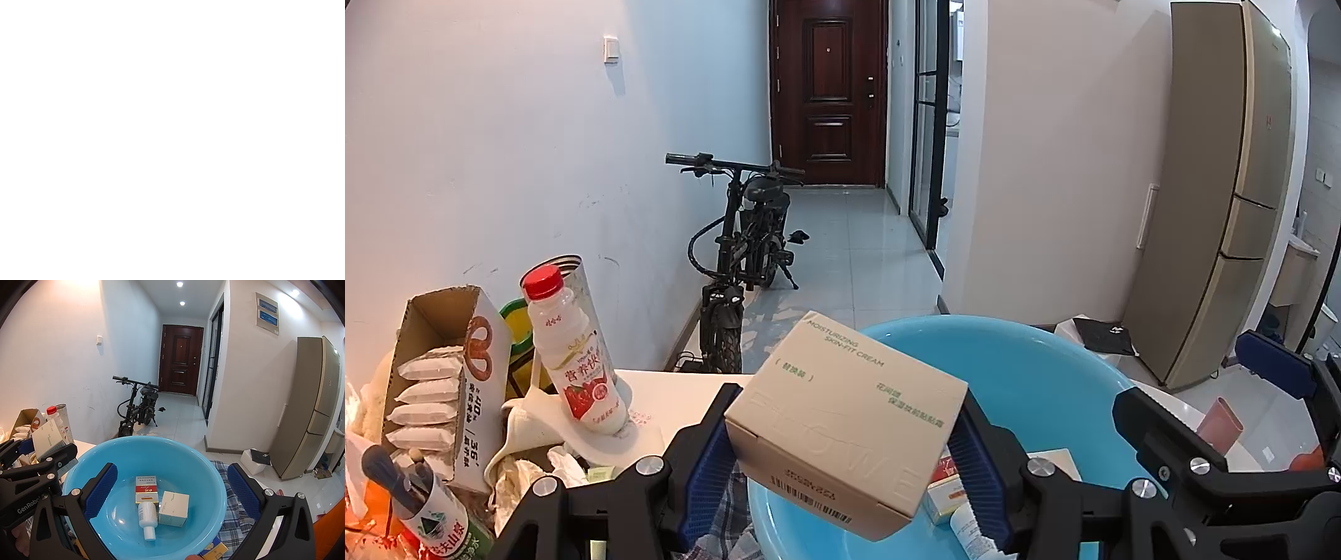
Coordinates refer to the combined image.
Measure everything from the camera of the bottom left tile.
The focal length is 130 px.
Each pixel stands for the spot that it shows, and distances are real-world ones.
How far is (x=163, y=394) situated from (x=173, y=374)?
674 millimetres

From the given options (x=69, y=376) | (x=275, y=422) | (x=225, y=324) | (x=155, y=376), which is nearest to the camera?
(x=69, y=376)

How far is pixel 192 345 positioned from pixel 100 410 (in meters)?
3.186

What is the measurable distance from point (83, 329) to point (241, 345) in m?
1.473

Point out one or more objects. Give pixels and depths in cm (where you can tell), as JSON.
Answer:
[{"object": "plaid cloth", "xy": [237, 512], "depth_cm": 25.0}, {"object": "small white box", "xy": [174, 508], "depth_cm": 22.2}, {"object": "white bottle", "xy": [147, 519], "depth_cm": 21.0}, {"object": "yellow box", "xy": [214, 551]}, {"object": "basin", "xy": [120, 452], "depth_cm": 31.2}]

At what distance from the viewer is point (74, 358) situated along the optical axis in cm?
72.8

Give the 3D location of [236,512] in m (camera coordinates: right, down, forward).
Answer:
(0.161, 0.219, 0.250)

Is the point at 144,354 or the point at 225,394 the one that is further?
the point at 144,354

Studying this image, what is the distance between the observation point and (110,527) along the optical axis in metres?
0.200

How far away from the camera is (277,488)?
1034mm

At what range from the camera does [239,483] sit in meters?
0.086

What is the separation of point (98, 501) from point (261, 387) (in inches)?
62.83

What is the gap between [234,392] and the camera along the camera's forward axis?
127.1 centimetres

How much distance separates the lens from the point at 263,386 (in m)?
1.176

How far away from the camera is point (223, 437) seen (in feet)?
5.022

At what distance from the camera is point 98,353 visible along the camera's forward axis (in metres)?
1.012

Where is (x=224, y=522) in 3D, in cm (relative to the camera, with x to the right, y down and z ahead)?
(12.0, 22.7, 22.8)

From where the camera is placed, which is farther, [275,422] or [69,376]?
[275,422]
